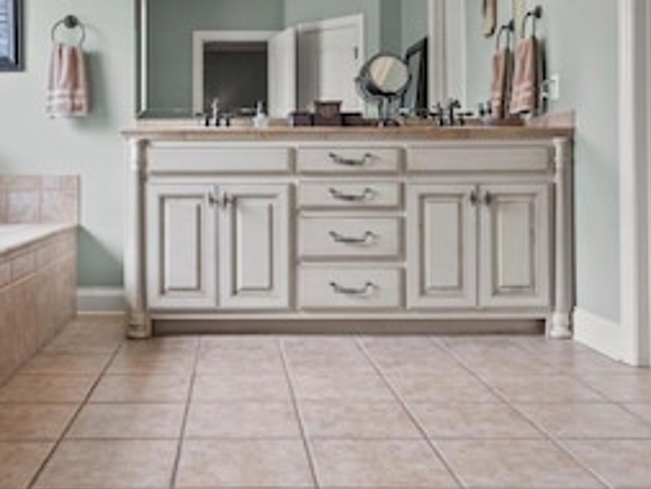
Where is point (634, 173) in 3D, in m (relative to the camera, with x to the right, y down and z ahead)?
(0.99, -0.24, 3.00)

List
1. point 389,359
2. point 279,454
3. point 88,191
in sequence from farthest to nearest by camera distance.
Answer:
point 88,191 → point 389,359 → point 279,454

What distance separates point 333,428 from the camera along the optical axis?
2297mm

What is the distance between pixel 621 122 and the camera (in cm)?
304

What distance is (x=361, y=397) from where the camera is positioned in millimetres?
2627

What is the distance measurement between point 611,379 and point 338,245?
1.09 meters

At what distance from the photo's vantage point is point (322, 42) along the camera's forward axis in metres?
3.91

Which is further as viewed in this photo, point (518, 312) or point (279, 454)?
point (518, 312)

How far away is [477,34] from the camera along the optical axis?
3967 mm

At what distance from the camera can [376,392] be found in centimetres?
269

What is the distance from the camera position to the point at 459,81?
3964 millimetres

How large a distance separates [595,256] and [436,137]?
723 mm

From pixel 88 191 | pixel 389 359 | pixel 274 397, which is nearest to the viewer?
pixel 274 397

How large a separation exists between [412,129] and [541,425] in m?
1.44

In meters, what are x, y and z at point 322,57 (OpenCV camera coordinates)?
(-0.02, -0.84, 3.92)

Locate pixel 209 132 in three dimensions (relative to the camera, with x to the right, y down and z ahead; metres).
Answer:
(-0.46, -0.44, 3.39)

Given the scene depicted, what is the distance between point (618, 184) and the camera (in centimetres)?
312

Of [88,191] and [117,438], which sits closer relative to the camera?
[117,438]

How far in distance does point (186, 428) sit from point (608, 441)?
1.02m

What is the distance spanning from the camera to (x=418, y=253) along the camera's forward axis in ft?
11.5

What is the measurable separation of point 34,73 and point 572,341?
2505mm

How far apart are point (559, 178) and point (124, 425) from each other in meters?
2.02
